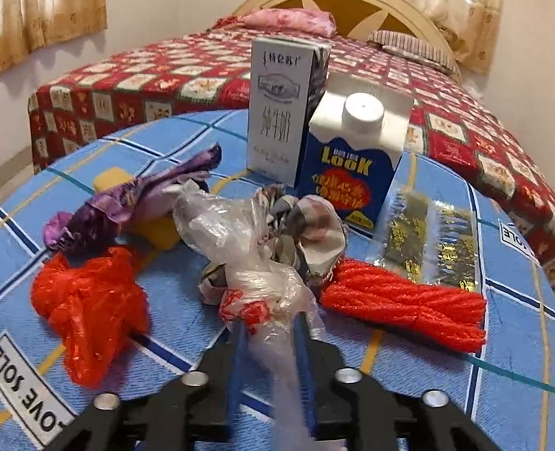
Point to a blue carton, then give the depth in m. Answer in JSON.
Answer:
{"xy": [355, 167], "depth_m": 0.213}

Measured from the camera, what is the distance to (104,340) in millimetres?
113

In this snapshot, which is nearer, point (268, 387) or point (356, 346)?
point (268, 387)

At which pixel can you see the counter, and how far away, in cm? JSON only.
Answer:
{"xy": [481, 412], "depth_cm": 11.7}

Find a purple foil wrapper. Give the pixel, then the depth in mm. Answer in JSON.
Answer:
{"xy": [119, 210], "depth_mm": 154}

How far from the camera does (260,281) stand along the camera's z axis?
131 mm

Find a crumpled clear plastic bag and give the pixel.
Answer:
(270, 290)

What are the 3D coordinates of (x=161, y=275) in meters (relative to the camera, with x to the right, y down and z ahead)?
(-0.075, 0.032, 0.177)

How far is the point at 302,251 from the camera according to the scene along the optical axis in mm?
174

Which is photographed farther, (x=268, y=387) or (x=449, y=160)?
(x=449, y=160)

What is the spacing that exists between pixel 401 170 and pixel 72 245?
12.17 inches

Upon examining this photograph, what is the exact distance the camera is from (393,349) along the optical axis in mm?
153

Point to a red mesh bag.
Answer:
(91,304)

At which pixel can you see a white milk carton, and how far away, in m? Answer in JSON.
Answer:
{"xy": [280, 106], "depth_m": 0.223}

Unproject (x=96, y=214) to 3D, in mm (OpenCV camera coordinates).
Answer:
(-113, -9, 157)

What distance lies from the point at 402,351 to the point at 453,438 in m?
0.112

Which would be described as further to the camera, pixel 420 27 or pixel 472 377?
pixel 420 27

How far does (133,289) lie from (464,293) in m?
0.194

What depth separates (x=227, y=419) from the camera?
0.059 meters

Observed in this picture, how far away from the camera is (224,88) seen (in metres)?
0.503

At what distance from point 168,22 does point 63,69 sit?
1.147 m

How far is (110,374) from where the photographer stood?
0.123 metres

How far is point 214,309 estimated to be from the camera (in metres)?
0.164
